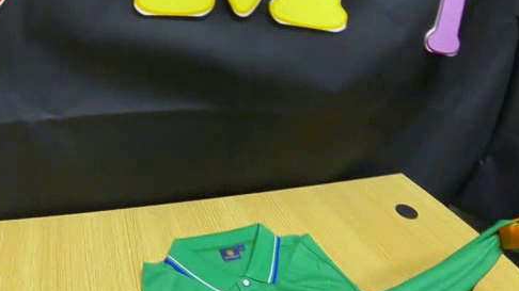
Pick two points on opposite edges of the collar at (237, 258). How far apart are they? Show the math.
Real span ≈ 15.1 cm
Edges: (176, 271), (278, 251)
Apparent span = √((278 - 176)² + (271 - 251)²) = 104 px
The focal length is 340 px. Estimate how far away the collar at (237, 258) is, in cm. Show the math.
Depth = focal length × real span / apparent span = 340 × 15.1 / 104 = 49.4 cm
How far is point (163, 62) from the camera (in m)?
0.443
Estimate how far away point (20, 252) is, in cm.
43.8
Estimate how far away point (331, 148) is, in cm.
64.4
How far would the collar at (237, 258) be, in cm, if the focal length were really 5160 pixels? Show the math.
Depth = focal length × real span / apparent span = 5160 × 15.1 / 104 = 749.2 cm
